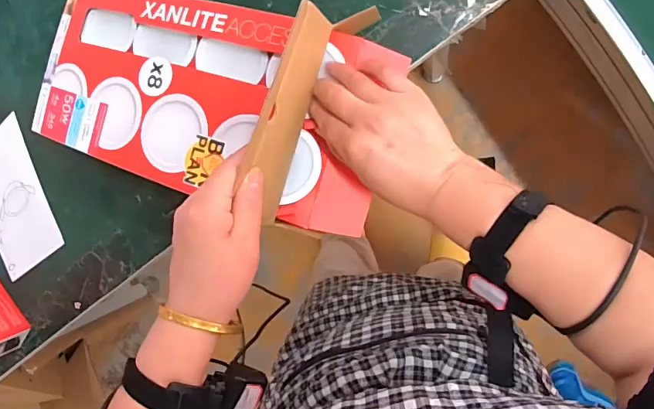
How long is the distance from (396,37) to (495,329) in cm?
28.5

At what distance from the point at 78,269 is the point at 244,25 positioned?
1.242 feet

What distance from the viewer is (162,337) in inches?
12.12

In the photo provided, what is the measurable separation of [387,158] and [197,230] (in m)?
0.145

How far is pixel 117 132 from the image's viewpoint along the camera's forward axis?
0.439 meters

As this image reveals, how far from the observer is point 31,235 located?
1.840ft

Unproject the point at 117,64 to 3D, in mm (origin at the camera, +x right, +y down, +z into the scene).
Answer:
(-218, -140, 442)

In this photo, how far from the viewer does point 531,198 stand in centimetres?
31.1

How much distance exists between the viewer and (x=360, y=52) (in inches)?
15.64

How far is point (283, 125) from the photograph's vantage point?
363 mm

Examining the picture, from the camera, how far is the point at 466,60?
1151 millimetres

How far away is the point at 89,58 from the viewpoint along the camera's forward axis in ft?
1.466

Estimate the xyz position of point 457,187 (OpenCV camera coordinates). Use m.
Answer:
(0.095, -0.011, 0.339)

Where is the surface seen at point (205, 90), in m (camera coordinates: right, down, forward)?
(-0.114, -0.105, 0.425)

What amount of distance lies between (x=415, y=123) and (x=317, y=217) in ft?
0.410

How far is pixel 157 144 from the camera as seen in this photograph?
1.404 feet
